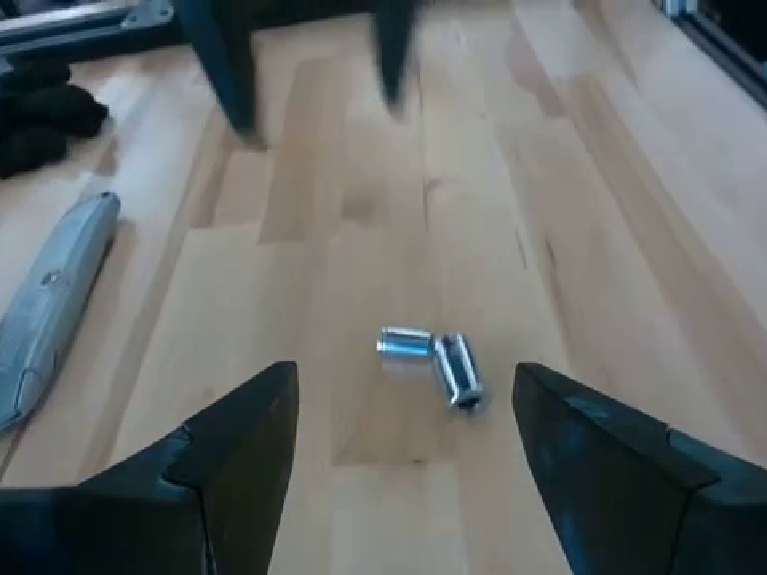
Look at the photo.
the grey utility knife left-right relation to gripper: left
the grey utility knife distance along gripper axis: 105 mm
